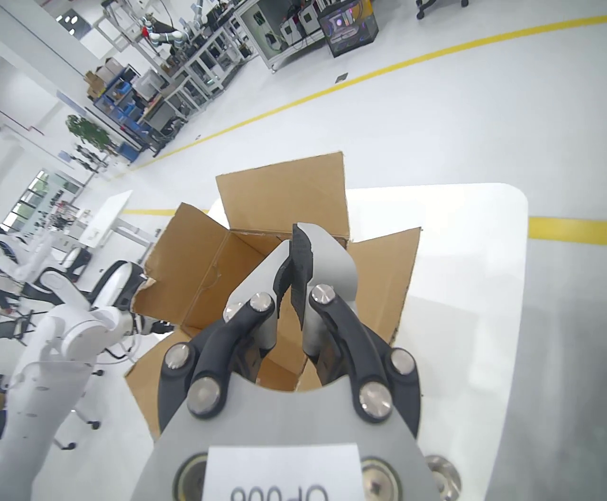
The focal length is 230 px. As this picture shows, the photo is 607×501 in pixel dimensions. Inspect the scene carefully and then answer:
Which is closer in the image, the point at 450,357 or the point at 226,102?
the point at 450,357

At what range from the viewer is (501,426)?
0.26 meters

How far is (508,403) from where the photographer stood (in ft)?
0.86

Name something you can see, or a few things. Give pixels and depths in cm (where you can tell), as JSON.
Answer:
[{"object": "ring", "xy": [440, 468]}, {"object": "box", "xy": [285, 199], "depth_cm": 38.4}]

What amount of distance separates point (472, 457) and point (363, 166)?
146.9 centimetres

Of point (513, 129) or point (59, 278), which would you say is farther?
point (59, 278)

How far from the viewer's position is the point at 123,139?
5074 millimetres

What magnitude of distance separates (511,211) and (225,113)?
13.666 ft

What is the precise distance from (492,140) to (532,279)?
0.74m

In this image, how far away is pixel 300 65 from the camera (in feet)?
9.60

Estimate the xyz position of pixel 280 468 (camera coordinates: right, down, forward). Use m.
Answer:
(-0.002, 0.047, 0.046)

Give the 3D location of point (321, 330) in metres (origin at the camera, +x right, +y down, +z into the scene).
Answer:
(0.011, 0.033, 0.086)

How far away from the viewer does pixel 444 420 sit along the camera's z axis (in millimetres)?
293

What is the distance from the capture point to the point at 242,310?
8.4cm

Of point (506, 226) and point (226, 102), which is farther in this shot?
point (226, 102)

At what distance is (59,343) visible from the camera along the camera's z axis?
35.0 centimetres

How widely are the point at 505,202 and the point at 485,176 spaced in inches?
34.27

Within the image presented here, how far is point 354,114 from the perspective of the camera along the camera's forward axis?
5.867 feet
